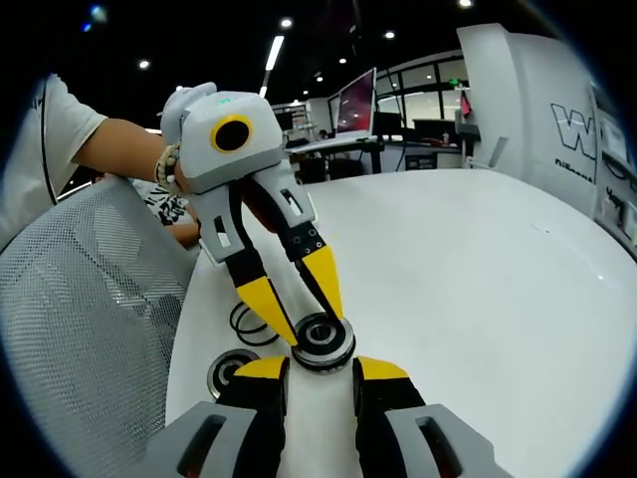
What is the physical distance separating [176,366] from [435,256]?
27.0 cm

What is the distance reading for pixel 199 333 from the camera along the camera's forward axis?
15.6cm

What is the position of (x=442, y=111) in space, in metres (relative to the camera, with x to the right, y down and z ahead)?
(1.751, -2.026, 2.183)

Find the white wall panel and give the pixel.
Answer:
(575,127)

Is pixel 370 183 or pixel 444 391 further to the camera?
pixel 370 183

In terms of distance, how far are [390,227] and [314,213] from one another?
0.157 meters

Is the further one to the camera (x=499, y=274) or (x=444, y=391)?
(x=499, y=274)

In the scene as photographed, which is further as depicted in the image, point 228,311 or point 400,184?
point 400,184

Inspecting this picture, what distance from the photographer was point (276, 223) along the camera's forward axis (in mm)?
152

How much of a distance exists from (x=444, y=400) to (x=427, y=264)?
0.138m

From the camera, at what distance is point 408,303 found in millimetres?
159

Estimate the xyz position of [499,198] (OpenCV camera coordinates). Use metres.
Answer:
(0.386, -0.113, 0.327)

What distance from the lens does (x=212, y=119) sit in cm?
9.5

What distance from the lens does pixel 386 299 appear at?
0.549 feet

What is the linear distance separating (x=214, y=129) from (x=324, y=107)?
526.7cm

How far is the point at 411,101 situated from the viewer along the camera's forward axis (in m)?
2.598

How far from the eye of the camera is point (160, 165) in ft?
0.531

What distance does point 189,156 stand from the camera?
0.102 m
